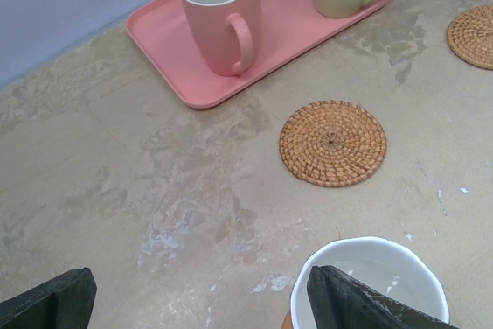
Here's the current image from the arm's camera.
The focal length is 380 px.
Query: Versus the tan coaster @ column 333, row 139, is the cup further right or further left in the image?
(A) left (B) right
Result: A
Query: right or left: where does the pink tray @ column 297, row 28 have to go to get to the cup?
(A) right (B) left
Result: B
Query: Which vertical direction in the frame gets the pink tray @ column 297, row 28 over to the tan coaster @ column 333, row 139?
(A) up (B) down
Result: B
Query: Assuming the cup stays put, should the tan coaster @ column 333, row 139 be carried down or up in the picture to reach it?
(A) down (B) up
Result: B
